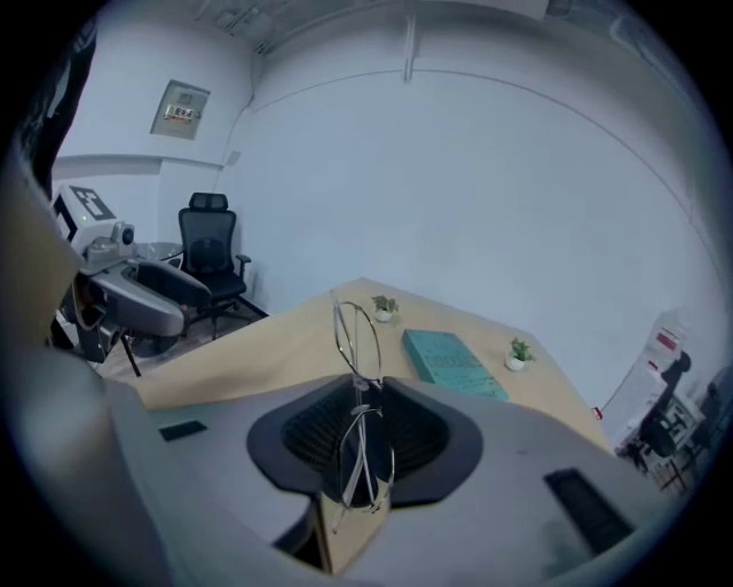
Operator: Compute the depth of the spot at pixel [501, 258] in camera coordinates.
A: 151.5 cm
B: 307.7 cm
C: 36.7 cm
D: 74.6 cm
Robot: D: 74.6 cm
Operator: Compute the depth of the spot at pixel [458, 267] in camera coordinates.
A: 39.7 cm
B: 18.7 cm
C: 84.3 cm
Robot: C: 84.3 cm
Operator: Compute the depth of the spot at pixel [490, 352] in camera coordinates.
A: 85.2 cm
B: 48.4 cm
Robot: B: 48.4 cm
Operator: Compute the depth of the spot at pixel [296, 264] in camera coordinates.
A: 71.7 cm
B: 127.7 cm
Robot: B: 127.7 cm
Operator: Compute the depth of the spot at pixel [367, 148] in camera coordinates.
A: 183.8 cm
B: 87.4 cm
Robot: B: 87.4 cm
